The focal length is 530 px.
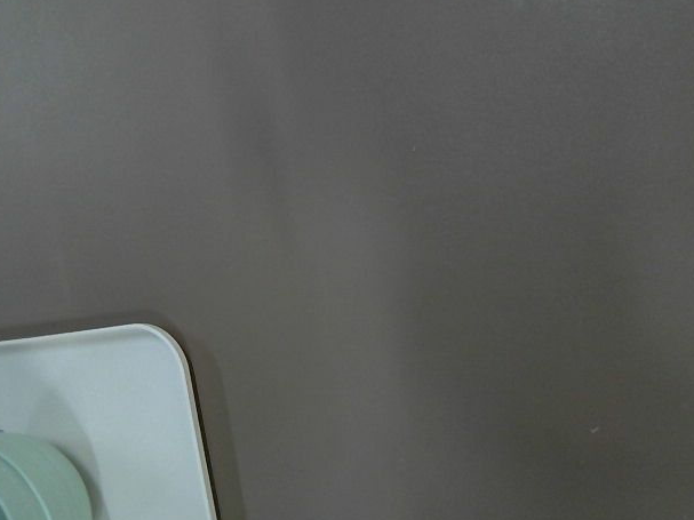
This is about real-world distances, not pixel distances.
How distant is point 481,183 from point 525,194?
22mm

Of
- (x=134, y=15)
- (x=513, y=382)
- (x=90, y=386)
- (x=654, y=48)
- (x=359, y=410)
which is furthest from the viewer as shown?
(x=90, y=386)

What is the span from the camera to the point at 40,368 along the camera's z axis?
39.6 centimetres

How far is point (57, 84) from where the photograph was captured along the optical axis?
0.366m

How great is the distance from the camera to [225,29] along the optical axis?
31.7cm

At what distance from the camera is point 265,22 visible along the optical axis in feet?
1.007

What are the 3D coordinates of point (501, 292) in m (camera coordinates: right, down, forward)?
(0.081, 0.017, 0.276)

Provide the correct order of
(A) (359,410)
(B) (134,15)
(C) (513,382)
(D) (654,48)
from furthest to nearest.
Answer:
1. (B) (134,15)
2. (A) (359,410)
3. (C) (513,382)
4. (D) (654,48)

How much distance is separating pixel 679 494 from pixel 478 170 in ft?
0.614

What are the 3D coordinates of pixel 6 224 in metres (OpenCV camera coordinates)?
(-0.254, -0.027, 0.397)

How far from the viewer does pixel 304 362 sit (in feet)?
1.051

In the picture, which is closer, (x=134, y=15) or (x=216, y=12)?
(x=216, y=12)

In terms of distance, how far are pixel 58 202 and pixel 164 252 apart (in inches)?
3.75

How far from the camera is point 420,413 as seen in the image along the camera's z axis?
29.8cm

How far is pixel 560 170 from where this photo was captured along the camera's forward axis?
0.260 metres

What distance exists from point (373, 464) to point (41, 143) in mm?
315

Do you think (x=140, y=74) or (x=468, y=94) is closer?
(x=468, y=94)

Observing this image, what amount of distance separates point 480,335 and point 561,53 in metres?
0.147

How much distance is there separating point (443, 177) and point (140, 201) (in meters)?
0.201

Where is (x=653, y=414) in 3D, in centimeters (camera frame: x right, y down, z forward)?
(14.9, 7.5, 25.6)

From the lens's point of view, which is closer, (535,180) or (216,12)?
(535,180)

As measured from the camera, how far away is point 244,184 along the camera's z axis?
12.71 inches

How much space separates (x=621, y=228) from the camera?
0.830 feet
